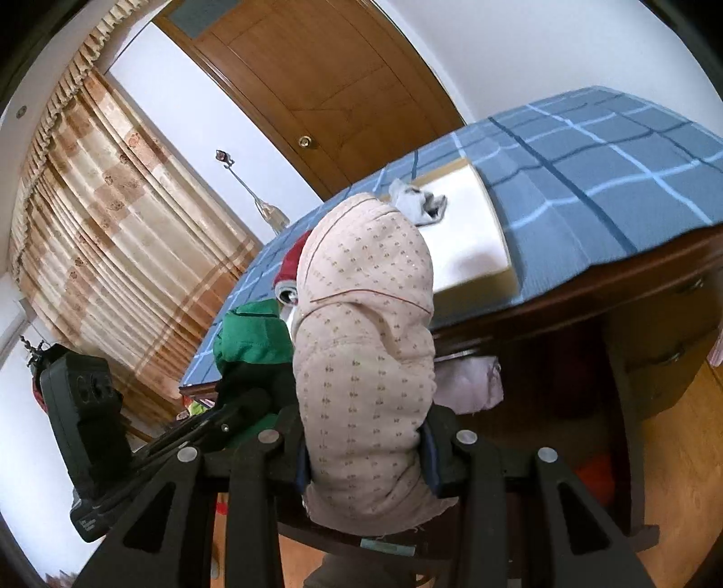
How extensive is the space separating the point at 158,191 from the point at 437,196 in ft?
4.853

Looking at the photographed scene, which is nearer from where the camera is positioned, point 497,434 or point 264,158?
point 497,434

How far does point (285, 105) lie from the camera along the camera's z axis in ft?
3.519

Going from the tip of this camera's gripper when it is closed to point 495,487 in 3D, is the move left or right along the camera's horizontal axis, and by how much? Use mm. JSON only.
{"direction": "right", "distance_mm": 32}

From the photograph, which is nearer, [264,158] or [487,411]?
[487,411]

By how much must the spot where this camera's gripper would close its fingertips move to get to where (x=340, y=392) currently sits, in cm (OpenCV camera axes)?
(-0.8, -1.4, -5.3)

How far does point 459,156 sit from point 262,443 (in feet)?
1.688

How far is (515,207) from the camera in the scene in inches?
9.66

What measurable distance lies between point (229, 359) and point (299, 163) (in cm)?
139.0

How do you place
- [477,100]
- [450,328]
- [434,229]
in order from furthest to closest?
[477,100], [434,229], [450,328]

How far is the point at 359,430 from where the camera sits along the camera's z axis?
74 mm

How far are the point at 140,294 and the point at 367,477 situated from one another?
2019 mm

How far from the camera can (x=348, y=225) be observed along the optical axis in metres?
0.109

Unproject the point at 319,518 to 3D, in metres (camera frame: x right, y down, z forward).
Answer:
(-0.016, 0.075, 0.079)

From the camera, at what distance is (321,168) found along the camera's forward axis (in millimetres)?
1309

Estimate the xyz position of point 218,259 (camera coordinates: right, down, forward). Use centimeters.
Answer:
(-81.6, -29.0, 138.1)

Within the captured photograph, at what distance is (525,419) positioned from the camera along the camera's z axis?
24.9 cm

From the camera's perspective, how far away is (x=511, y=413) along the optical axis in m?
0.265

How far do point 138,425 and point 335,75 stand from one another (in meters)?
3.450

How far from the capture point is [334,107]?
44.04 inches

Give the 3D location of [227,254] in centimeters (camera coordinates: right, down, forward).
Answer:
(-73.6, -30.5, 135.3)

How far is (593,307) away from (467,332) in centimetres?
11.1

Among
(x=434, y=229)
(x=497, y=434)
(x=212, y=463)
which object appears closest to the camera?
(x=212, y=463)

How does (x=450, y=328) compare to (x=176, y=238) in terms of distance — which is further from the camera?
(x=176, y=238)

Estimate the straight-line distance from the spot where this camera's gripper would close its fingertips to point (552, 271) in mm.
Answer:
159

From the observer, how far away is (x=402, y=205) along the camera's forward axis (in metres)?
0.323

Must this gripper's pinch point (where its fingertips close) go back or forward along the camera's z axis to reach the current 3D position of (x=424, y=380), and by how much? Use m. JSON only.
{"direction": "back", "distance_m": 0.043}
